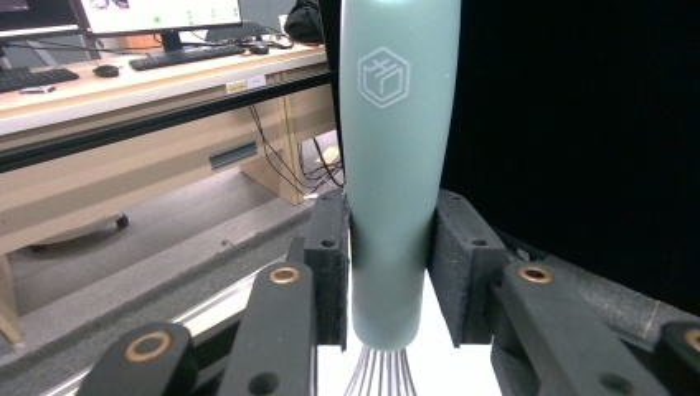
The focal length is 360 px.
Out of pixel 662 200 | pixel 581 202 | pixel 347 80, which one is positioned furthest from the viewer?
pixel 581 202

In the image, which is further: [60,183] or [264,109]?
[264,109]

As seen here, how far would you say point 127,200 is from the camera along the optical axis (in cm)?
128.1

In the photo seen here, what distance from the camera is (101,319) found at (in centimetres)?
127.0

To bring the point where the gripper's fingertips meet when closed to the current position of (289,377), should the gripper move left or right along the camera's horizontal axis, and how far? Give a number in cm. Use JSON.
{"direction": "left", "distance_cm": 1.8}

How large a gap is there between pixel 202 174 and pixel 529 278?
1499 millimetres

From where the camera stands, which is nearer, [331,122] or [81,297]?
[81,297]

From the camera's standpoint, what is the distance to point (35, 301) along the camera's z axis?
133.9cm

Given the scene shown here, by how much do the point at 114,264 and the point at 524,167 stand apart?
62.23 inches

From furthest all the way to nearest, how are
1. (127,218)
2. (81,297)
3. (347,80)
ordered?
(127,218) → (81,297) → (347,80)

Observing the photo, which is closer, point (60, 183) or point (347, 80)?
point (347, 80)

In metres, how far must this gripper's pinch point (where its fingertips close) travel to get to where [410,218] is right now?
0.02

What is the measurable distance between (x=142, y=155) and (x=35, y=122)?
0.31 metres

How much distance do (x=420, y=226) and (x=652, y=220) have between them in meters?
0.90

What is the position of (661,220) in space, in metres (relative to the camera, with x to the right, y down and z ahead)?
(0.643, 0.045, 0.735)

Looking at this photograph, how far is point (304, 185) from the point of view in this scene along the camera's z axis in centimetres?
181.3

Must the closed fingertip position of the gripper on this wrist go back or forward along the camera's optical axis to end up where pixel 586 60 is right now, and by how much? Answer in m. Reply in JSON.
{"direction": "forward", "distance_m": 0.577}

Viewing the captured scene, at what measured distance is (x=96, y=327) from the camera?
1.25 meters

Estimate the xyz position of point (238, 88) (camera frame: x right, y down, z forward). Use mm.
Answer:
(-419, -413, 1340)

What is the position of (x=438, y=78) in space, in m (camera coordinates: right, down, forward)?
(0.019, -0.026, 0.077)

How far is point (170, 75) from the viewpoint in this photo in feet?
4.03

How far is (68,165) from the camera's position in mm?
1126

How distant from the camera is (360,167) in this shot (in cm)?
8.7

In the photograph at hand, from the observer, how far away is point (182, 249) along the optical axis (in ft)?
5.09

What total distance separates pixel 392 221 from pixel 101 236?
6.442 ft

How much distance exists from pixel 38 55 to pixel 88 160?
0.79 m

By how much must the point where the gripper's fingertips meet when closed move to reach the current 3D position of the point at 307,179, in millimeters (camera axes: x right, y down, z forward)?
(-228, -107, 1734)
